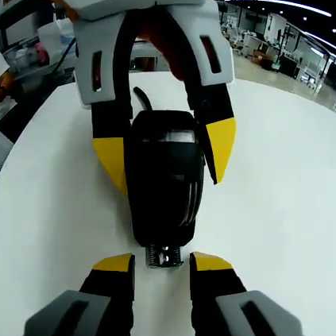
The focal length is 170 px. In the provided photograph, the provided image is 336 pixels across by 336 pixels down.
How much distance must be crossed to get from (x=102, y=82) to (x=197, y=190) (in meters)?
0.084

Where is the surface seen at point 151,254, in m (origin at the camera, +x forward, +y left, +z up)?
(0.112, 0.012, -0.064)

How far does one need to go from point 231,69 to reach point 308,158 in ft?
0.794

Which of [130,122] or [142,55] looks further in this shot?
[142,55]

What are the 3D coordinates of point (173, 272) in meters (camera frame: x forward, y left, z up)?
(0.118, -0.005, -0.085)

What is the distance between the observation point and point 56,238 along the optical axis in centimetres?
12.5

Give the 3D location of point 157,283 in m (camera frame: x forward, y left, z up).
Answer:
(0.112, 0.008, -0.092)

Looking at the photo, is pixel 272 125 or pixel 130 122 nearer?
pixel 130 122

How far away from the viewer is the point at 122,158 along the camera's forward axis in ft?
0.337

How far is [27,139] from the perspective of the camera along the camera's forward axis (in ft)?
0.684

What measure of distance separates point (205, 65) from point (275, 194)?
16.2 cm

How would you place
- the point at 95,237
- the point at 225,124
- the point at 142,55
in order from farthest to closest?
the point at 142,55 > the point at 95,237 > the point at 225,124

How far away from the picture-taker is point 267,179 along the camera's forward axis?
180mm

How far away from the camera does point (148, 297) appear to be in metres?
0.104

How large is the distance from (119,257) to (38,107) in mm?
377

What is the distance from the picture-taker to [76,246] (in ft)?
0.407

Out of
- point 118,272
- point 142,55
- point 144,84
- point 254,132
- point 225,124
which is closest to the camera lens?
point 118,272

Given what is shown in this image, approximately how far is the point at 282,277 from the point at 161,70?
910 millimetres

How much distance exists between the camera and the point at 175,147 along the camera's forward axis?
8.8 centimetres

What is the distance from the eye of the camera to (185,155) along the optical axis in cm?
8.7

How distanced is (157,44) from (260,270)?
0.676ft

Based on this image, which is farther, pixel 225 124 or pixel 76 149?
pixel 76 149

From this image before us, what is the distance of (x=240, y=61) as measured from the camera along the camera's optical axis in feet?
10.539
